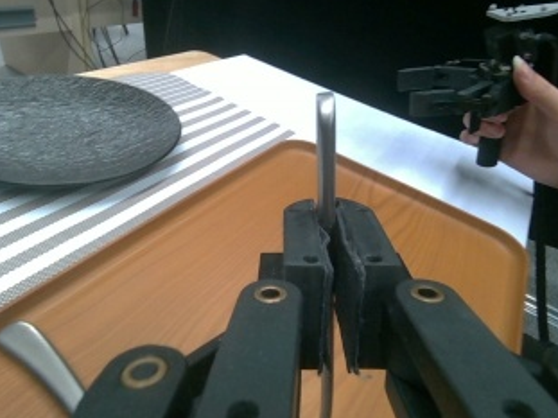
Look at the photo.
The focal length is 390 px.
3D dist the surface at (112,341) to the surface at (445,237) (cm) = 29
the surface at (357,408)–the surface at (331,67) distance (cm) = 126
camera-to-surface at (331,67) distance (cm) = 132
